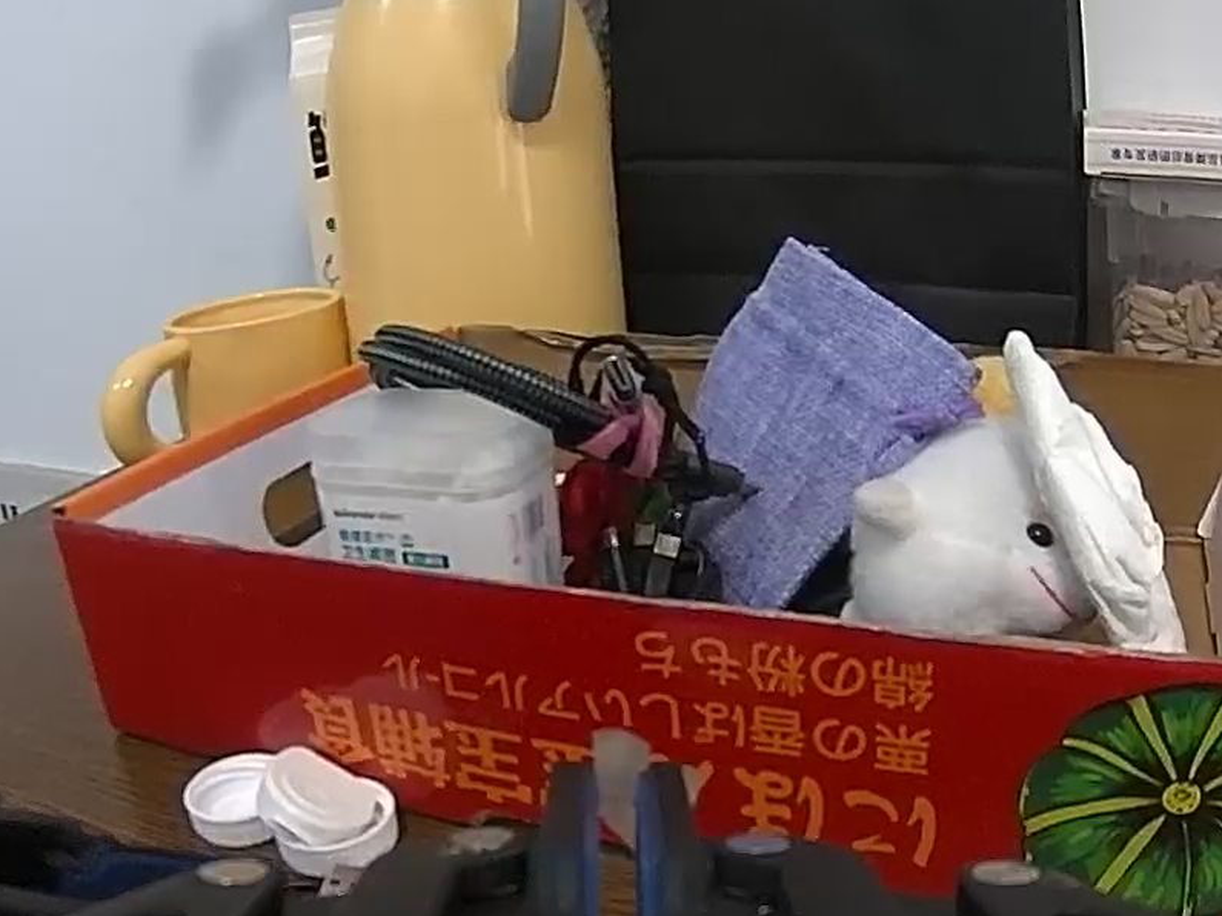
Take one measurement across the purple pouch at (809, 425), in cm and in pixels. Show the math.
Actual span ≈ 8.8 cm
Endpoints: (715, 557), (896, 307)
Span in pixels = √((896 - 715)² + (557 - 307)²) = 309 px
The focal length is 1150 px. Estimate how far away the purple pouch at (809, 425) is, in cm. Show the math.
Distance from the camera = focal length · actual span / span in pixels = 1150 · 8.8 / 309 = 32.8 cm
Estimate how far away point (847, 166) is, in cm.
55.9
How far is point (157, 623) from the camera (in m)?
0.289
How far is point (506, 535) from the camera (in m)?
0.301
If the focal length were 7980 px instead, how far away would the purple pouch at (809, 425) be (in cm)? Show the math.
Distance from the camera = focal length · actual span / span in pixels = 7980 · 8.8 / 309 = 227.3 cm
